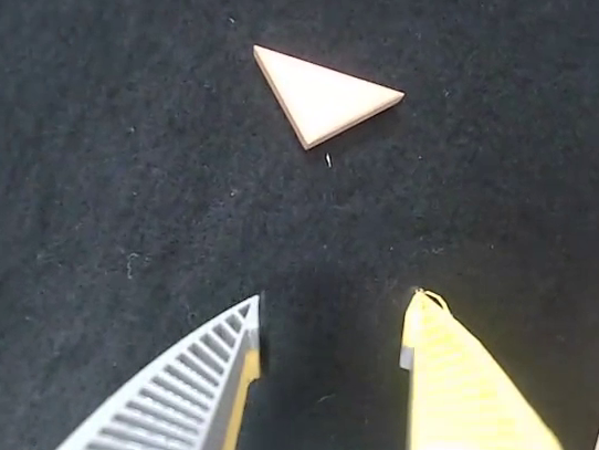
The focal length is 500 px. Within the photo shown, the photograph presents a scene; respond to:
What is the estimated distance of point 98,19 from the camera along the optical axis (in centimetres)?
16.4

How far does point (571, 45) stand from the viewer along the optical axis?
17.6 centimetres

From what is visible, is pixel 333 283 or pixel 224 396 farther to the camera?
pixel 333 283

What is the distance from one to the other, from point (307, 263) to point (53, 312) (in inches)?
3.09

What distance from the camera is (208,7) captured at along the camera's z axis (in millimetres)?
168

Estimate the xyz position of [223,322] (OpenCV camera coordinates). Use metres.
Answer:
(-0.018, 0.023, 0.120)

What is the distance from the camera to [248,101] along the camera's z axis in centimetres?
16.5

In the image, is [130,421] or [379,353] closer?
[130,421]

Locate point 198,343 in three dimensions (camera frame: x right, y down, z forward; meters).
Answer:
(-0.022, 0.026, 0.110)

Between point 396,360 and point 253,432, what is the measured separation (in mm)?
49

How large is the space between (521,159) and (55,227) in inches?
5.93

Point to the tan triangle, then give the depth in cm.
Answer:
(325, 93), 15.8 cm

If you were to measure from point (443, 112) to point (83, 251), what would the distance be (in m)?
0.124

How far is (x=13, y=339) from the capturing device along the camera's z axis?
14.8cm

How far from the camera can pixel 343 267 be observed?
0.160 m

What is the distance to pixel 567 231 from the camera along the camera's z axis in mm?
167

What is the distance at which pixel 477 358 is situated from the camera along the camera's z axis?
113 mm
